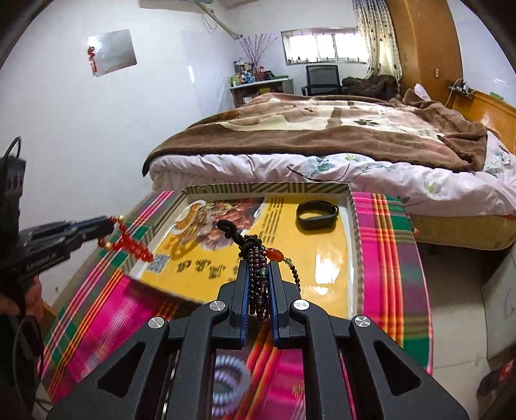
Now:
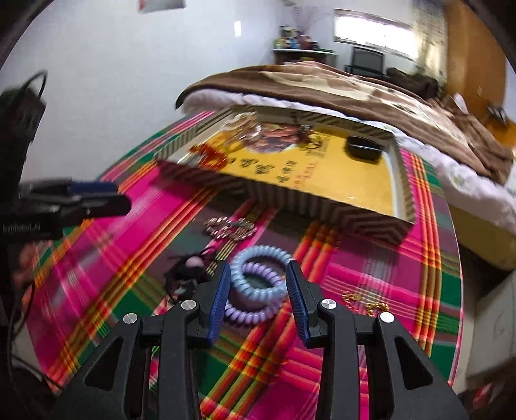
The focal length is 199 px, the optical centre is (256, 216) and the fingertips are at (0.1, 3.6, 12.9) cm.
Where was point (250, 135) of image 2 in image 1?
[201, 229]
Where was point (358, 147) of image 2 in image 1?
[309, 220]
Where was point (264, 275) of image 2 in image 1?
[224, 381]
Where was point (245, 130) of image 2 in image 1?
[196, 223]
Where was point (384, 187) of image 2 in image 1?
[340, 260]
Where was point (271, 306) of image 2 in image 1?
[233, 403]
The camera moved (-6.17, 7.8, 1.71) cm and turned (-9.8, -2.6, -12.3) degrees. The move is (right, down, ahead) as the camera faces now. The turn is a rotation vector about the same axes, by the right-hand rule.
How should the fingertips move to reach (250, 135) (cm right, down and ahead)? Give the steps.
Match in image 1: (201, 229)
Lens distortion: too large to triangulate
Depth by eye ≈ 29.2 cm
Right of the camera ≈ -1.0 cm
Down from the camera ≈ -12.6 cm
From the fingertips = (right, down, depth) - fingertips = (-1.0, -12.6, 29.2) - (0.1, 3.6, 12.9) = (-1.1, -16.2, 16.3) cm
Would the fingertips close on that exact spot? no
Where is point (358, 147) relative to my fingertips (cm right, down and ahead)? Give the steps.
Match in image 1: (309, 220)
Lens distortion: too large to triangulate
Depth by eye ≈ 25.4 cm
Right of the camera ≈ 15.1 cm
Down from the camera ≈ -10.2 cm
From the fingertips = (right, down, depth) - fingertips = (15.1, -10.2, 25.4) - (0.1, 3.6, 12.9) = (15.0, -13.8, 12.5) cm
Would the fingertips close on that exact spot? no
